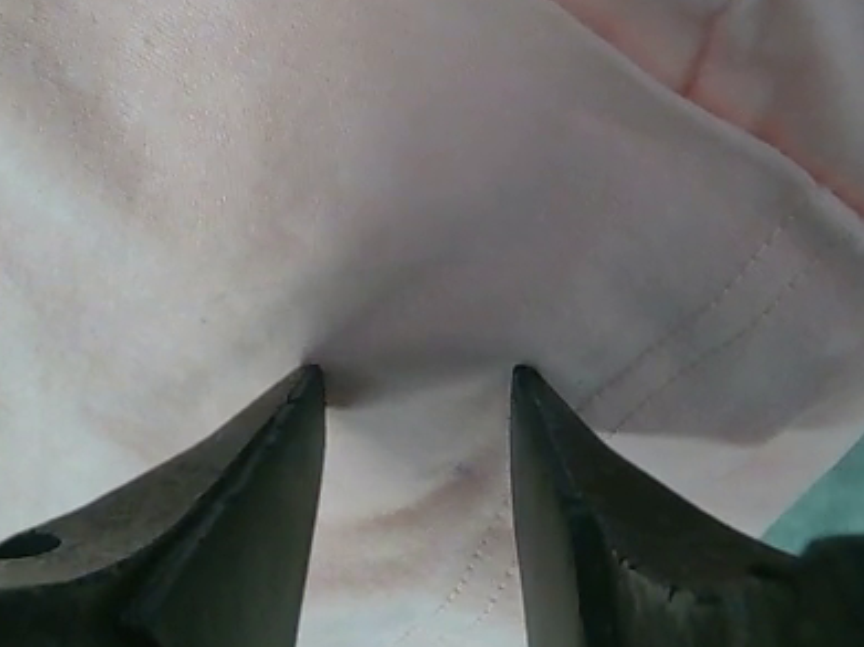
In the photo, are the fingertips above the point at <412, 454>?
Yes.
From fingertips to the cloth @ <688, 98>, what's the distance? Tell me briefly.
Distance from the fingertips to the cloth @ <688, 98>: 6.5 centimeters.
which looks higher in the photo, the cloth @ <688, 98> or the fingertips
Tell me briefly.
In the photo, the cloth @ <688, 98> appears higher than the fingertips.
